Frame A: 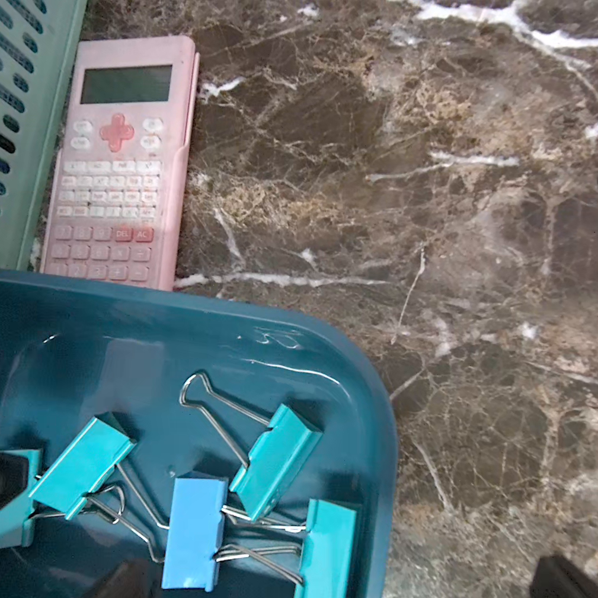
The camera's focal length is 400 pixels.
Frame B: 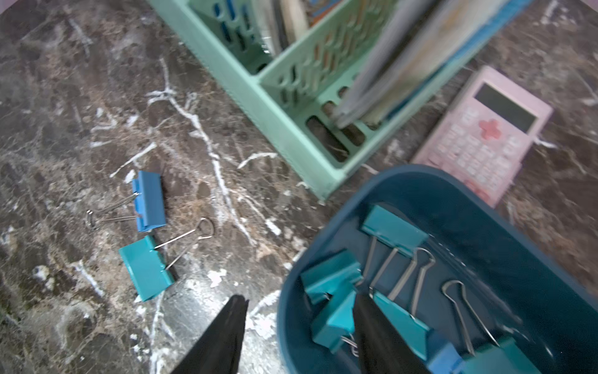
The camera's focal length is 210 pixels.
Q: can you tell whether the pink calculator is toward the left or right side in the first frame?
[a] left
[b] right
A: [a] left
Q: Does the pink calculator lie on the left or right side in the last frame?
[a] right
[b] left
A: [a] right
